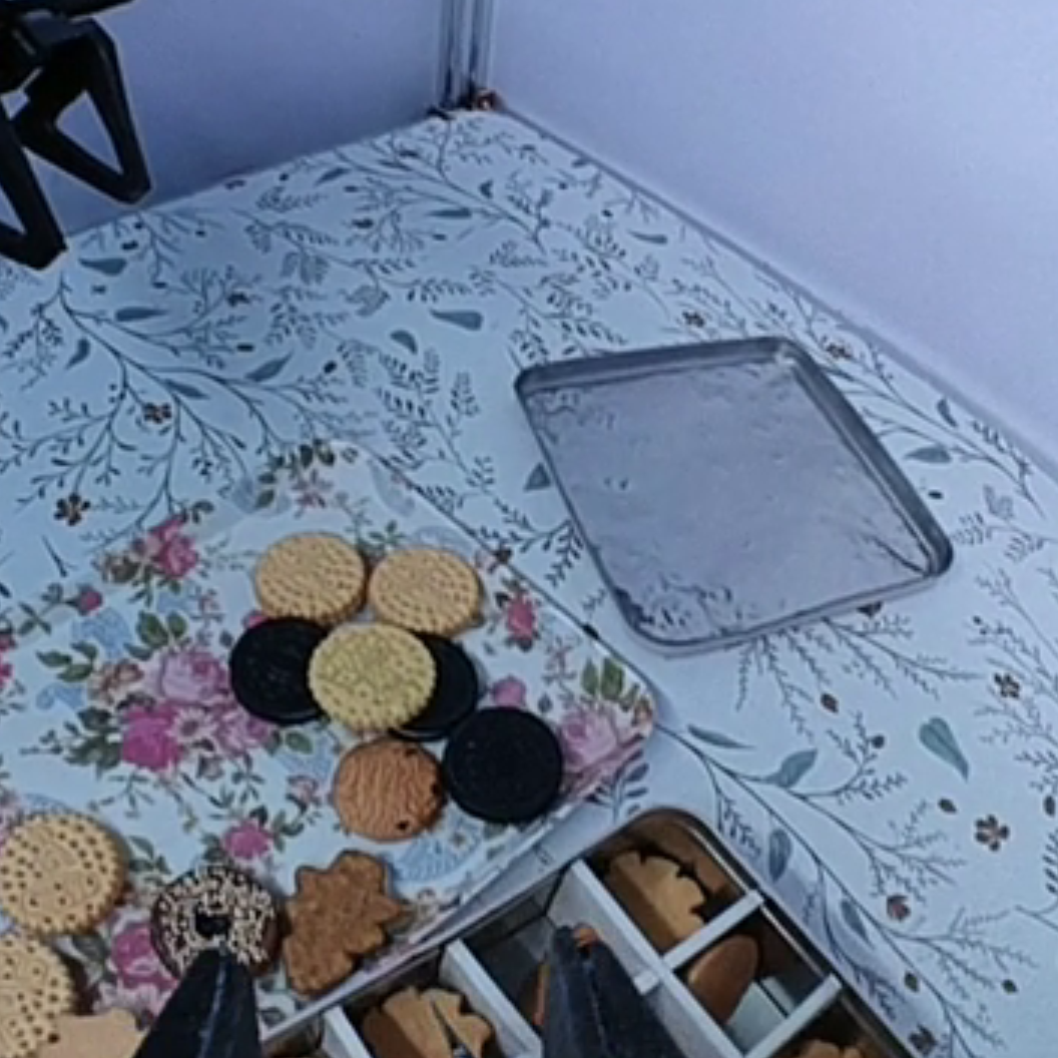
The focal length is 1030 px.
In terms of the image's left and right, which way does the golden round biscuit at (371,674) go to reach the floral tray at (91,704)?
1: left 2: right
1
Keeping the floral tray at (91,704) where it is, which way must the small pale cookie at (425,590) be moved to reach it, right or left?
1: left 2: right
1
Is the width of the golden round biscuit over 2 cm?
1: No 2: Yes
2
